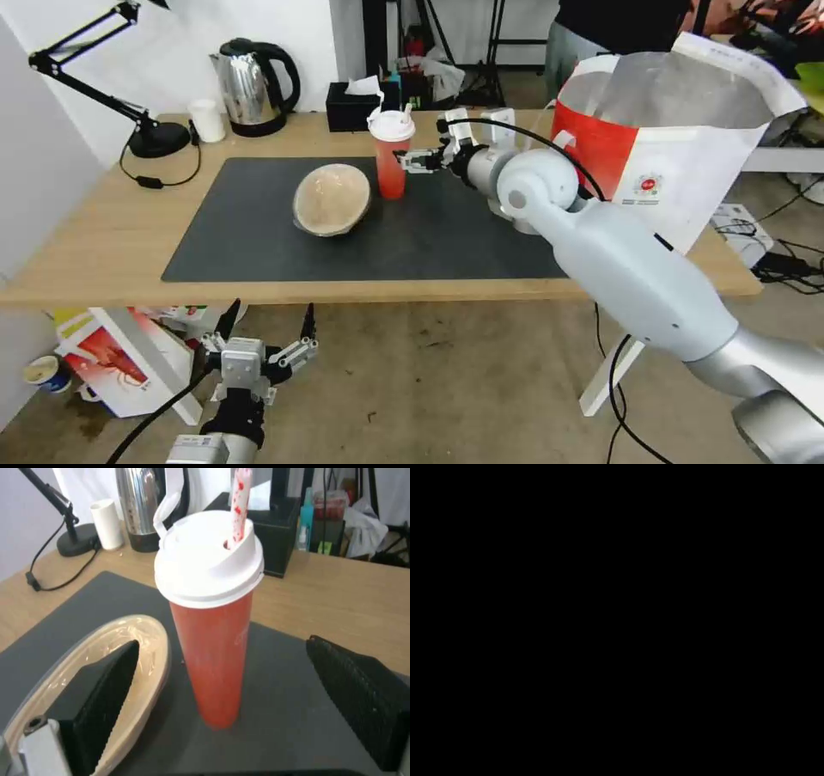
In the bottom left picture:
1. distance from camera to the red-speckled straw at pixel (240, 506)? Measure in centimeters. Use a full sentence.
The camera is separated from the red-speckled straw at pixel (240, 506) by 13.3 cm.
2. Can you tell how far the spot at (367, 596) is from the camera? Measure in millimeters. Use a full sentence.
The distance from the camera to the spot at (367, 596) is 409 mm.
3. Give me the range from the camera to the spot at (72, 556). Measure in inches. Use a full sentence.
The spot at (72, 556) is at a depth of 25.1 in.
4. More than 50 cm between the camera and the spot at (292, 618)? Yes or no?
No.
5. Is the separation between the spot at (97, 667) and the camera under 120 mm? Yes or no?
Yes.
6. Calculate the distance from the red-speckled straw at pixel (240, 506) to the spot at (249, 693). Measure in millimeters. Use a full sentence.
Taking depth into account, the red-speckled straw at pixel (240, 506) and the spot at (249, 693) are 219 mm apart.
